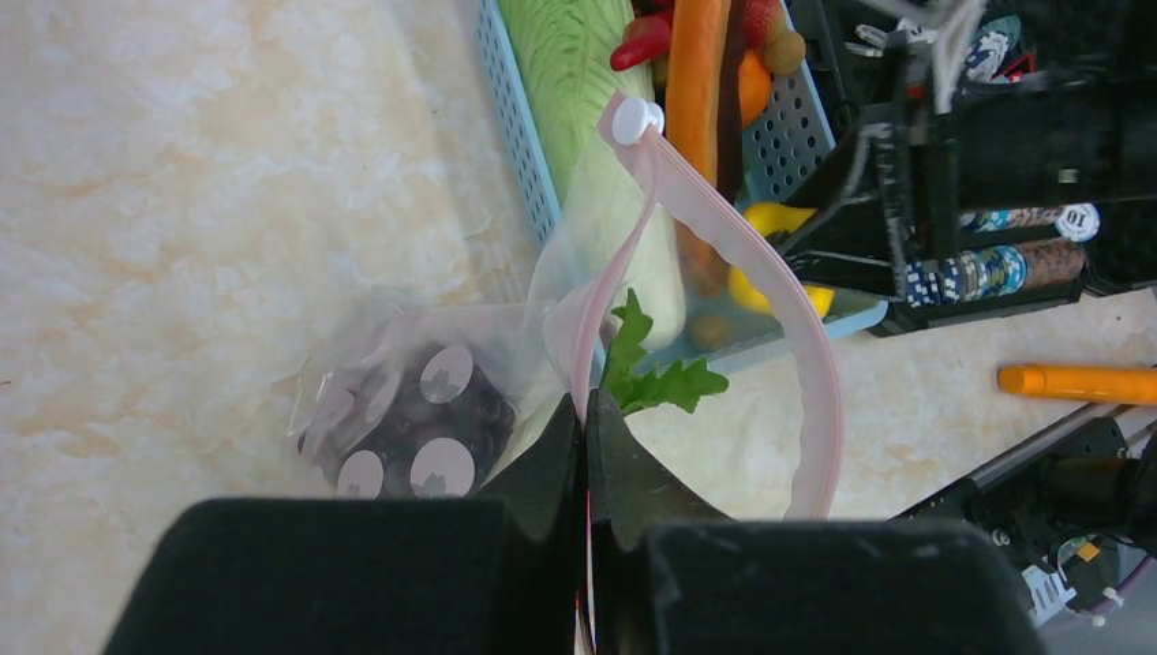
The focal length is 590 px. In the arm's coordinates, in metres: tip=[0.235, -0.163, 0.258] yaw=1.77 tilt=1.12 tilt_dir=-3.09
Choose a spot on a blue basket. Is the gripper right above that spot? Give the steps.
Blue basket: pixel (789, 142)
Where the gripper would land: (484, 438)
Offset right in the image ≈ 0.209 m
Offset up in the image ≈ 0.216 m
Image right, in the arm's axes = (cos(yaw), sin(yaw)) = (cos(1.77), sin(1.77)) = (-0.198, 0.980)
Image up, in the arm's axes = (-sin(yaw), cos(yaw)) = (-0.980, -0.198)
Move = offset right × image right + offset up × image up = 0.209 × (-0.198, 0.980) + 0.216 × (-0.980, -0.198) = (-0.253, 0.162) m
Target = tip + move = (0.235, -0.163) + (-0.253, 0.162) = (-0.018, -0.001) m
Distance to move = √((-0.253)² + 0.162²) = 0.300 m
Lined up (within 0.02 m)? 0.300 ≥ 0.02, so no
